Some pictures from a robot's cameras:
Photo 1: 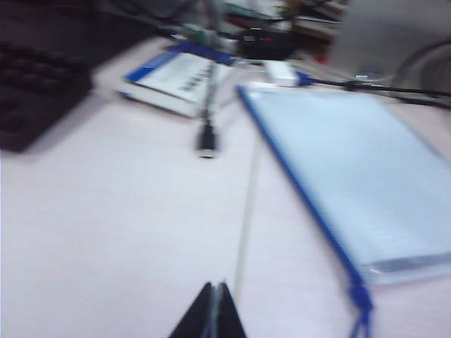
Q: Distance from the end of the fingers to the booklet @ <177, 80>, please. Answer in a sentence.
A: The fingertips are 36.8cm from the booklet @ <177, 80>.
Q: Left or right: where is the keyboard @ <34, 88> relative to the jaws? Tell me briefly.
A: Hmm, left.
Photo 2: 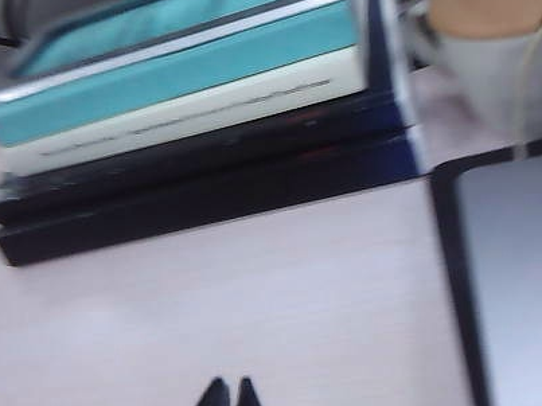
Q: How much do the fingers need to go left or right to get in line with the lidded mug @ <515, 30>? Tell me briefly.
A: Estimate: 11.3cm right.
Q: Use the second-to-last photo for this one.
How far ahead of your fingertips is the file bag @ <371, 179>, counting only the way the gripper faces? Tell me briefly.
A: Close to 26.3cm.
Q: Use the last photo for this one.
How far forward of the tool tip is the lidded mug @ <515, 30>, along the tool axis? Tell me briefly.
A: 22.7cm along the approach axis.
